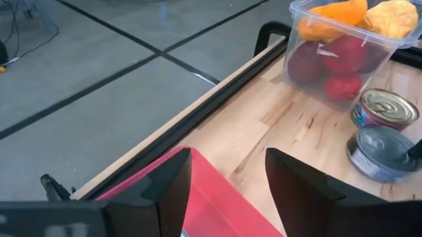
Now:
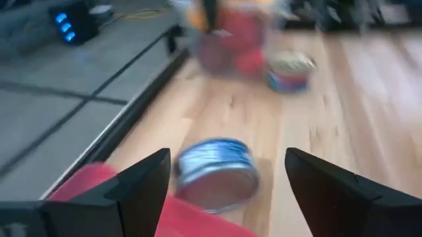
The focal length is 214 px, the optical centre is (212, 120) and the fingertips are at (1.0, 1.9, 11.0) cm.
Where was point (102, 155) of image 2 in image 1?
[184, 131]
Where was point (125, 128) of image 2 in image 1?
[206, 112]
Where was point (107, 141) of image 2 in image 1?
[190, 120]
